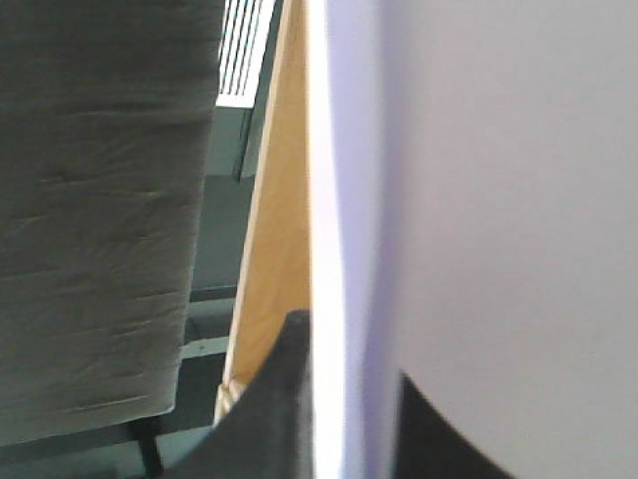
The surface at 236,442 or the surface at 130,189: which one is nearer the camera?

Should be the surface at 236,442.

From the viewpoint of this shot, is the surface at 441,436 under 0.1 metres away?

yes

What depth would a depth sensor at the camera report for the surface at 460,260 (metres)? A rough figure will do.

Around 0.22 metres.

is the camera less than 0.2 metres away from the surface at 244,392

yes

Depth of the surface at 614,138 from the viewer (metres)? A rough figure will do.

Around 0.20 metres.

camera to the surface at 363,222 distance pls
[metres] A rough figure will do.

About 0.18 metres.

